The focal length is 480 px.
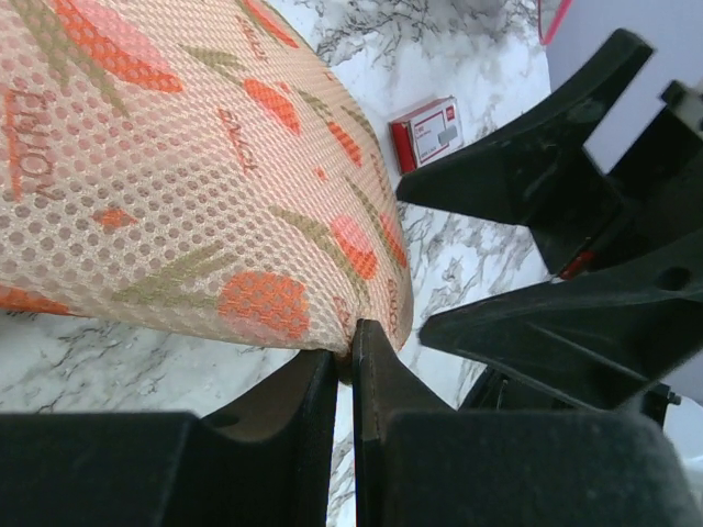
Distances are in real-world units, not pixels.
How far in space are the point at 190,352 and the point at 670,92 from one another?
0.239 meters

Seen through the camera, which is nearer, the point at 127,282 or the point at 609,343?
the point at 127,282

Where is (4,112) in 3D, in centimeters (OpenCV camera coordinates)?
(-6.4, -2.8, 9.0)

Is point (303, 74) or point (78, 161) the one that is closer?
point (78, 161)

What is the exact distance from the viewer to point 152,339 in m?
0.214

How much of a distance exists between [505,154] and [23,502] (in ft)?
0.721

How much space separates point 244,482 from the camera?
44mm

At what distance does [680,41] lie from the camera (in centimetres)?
47.3

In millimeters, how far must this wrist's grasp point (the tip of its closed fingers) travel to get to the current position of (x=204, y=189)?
64

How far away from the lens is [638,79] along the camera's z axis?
51.0cm

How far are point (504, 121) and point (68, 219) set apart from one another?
43.8 centimetres

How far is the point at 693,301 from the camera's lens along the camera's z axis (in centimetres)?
14.8

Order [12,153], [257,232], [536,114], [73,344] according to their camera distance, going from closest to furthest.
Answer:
1. [12,153]
2. [257,232]
3. [73,344]
4. [536,114]

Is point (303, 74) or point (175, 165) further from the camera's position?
point (303, 74)

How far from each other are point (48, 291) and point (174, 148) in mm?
39

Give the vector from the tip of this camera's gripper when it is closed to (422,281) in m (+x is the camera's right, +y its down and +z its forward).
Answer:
(0.056, -0.006, 0.221)

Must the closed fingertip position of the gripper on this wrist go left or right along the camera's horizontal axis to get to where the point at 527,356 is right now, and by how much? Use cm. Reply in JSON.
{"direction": "right", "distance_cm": 6.7}

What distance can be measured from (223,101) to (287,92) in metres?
0.038

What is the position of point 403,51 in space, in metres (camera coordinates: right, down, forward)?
(0.037, -0.149, 0.332)

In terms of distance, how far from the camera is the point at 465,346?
17.0 centimetres

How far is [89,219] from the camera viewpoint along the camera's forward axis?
3.66 inches

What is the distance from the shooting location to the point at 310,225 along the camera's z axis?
13.1 centimetres

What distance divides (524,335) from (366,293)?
63 millimetres

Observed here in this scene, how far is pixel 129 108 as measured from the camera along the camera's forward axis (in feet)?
0.341

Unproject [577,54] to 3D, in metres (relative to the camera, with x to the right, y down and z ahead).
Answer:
(0.259, -0.239, 0.533)

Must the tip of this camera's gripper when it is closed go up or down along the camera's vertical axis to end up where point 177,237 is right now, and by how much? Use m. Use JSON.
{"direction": "up", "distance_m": 0.026}

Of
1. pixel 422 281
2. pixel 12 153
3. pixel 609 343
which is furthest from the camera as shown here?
pixel 422 281
